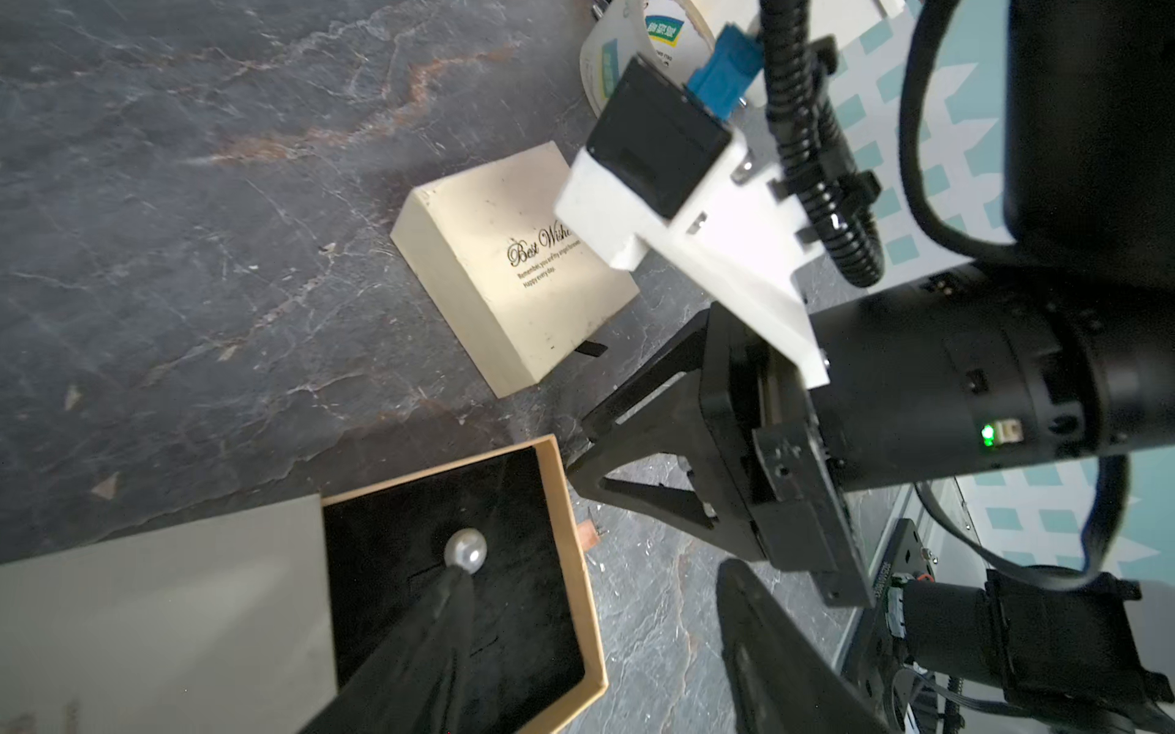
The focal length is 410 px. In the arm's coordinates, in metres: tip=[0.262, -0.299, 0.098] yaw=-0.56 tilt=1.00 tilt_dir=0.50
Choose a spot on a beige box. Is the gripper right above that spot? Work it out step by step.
Beige box: at (524, 292)
Spot straight below the gripper: (480, 565)
Gap right in the image ≈ 0.001 m
Gap up in the image ≈ 0.094 m
Image right, in the arm's axes = (cos(yaw), sin(yaw)) = (cos(-0.56), sin(-0.56)) = (0.847, -0.531)
Image up, in the arm's axes = (-sin(yaw), cos(yaw)) = (0.531, 0.847)
Move = gap right × image right + gap up × image up = 0.001 × (0.847, -0.531) + 0.094 × (0.531, 0.847) = (0.051, 0.079) m
Target = tip + move = (0.262, -0.299) + (0.051, 0.079) = (0.313, -0.220) m
Distance to move = √(0.051² + 0.079²) = 0.094 m
Lined up (within 0.02 m)? 0.094 ≥ 0.02, so no
